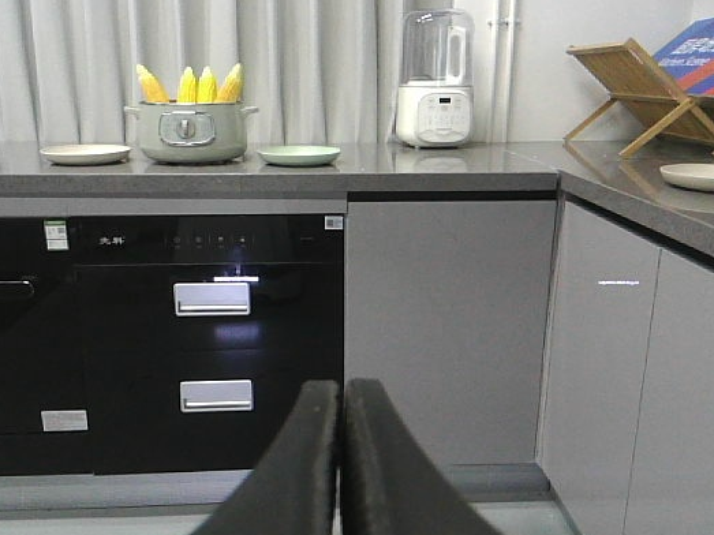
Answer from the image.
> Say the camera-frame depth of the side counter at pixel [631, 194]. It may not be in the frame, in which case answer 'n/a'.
1.17 meters
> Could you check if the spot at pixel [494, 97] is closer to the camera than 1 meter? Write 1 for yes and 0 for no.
0
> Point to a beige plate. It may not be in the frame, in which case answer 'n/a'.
[83, 154]
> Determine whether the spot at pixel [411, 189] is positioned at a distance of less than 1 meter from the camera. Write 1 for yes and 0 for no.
0
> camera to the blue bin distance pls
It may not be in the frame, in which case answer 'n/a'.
n/a
